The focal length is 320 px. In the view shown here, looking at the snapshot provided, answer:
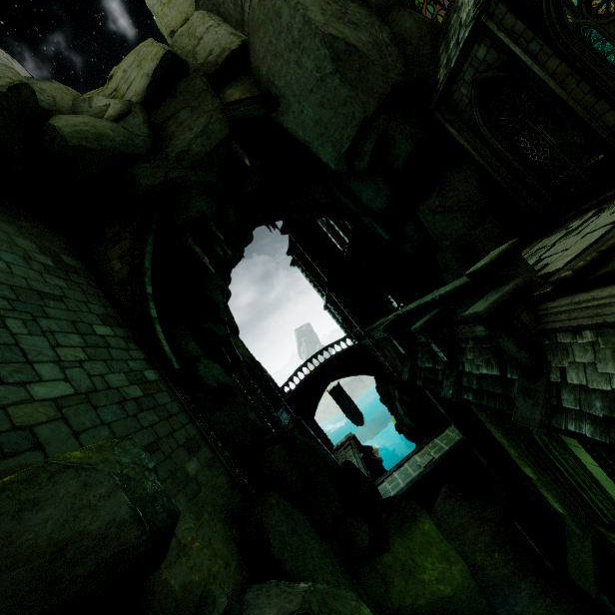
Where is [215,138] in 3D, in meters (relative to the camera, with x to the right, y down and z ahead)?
(-3.65, -6.69, 12.62)

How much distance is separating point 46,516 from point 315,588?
6560 mm

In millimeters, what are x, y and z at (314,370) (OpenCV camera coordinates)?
(715, 6052, 30428)

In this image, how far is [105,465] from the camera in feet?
12.8

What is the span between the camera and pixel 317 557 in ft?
31.0

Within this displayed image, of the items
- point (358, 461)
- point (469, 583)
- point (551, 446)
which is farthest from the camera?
point (358, 461)

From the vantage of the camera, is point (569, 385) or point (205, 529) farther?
point (205, 529)

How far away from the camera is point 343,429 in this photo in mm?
72449

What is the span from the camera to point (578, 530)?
9.65 meters

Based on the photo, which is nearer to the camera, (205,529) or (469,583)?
(205,529)

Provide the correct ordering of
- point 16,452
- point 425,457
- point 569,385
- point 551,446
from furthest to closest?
point 425,457 → point 551,446 → point 569,385 → point 16,452

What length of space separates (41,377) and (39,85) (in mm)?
10356

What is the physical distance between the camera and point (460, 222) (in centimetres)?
1162

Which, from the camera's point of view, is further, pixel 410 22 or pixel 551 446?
pixel 410 22

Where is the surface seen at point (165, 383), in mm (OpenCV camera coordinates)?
(-4828, 2596, 10775)

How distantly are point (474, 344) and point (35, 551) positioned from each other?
9621mm

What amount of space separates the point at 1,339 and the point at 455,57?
43.8 feet

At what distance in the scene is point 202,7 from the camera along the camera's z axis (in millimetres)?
13381

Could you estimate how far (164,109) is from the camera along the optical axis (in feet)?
40.1

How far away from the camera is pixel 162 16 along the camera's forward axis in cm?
1514

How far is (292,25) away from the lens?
35.5 feet

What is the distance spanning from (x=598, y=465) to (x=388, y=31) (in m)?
14.0

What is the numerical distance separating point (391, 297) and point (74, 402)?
27.7 m
